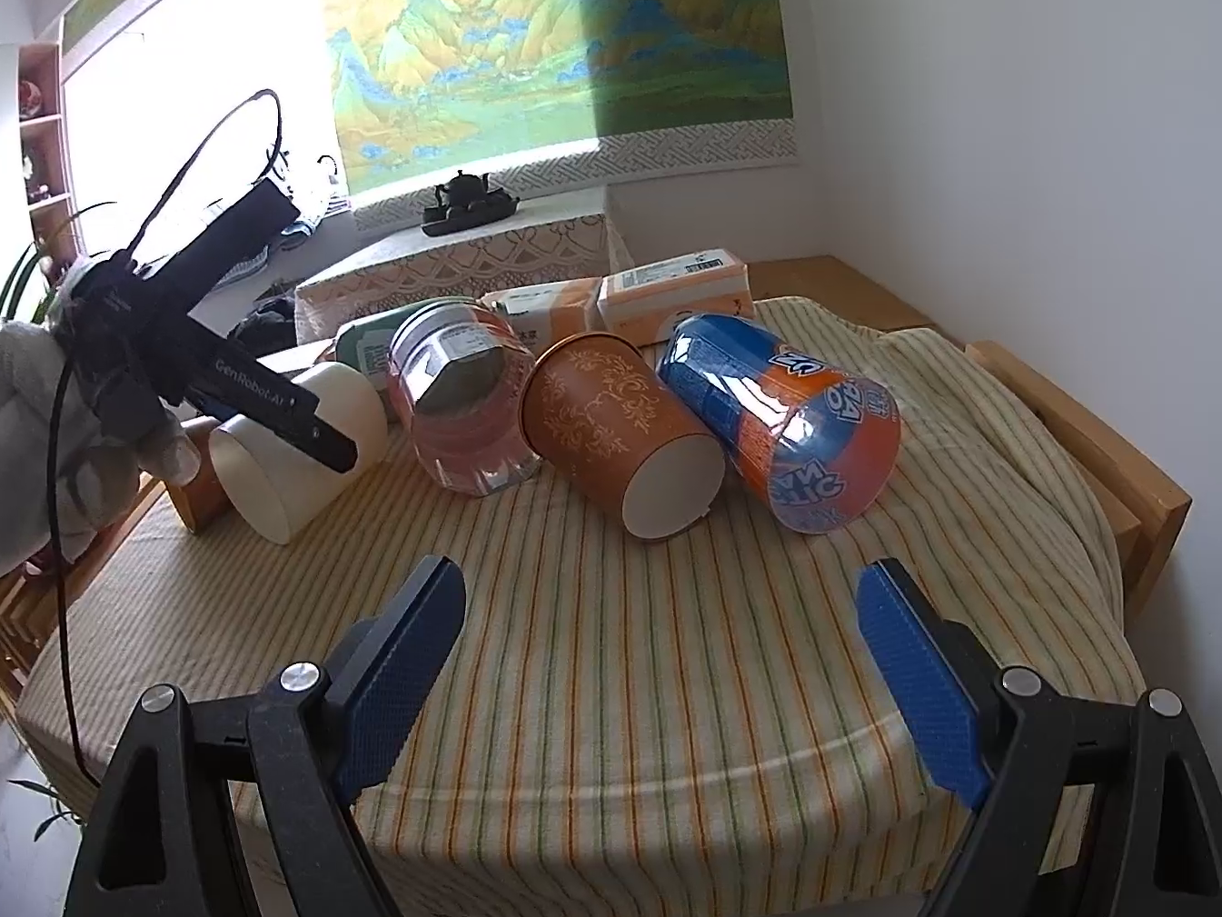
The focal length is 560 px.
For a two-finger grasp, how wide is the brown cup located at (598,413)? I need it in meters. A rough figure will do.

Around 0.06 meters, I'd say.

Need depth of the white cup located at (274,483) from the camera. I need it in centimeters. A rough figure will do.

Close to 23 centimeters.

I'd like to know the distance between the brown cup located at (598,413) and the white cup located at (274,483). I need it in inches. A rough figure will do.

7 inches

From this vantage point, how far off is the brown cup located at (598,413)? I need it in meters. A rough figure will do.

0.23 meters or so.

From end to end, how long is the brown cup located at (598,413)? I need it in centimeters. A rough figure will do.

10 centimeters or so.

